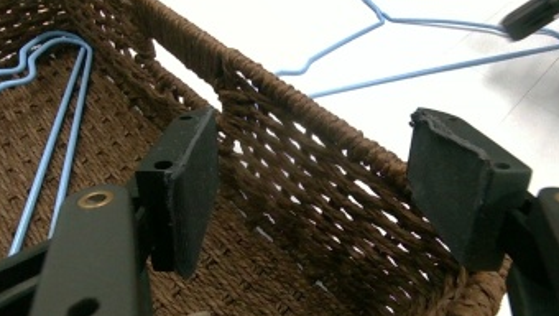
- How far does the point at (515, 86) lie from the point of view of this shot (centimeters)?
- The point at (515, 86) is at a depth of 36.1 centimetres.
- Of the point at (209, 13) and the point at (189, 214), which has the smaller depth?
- Comparing the point at (209, 13) and the point at (189, 214), the smaller distance from the camera belongs to the point at (189, 214).
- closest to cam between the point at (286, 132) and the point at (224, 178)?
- When the point at (286, 132) and the point at (224, 178) are compared by distance to the camera, the closer is the point at (286, 132).
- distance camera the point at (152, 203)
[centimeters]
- The depth of the point at (152, 203) is 7.9 centimetres.
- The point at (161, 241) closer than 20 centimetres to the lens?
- yes
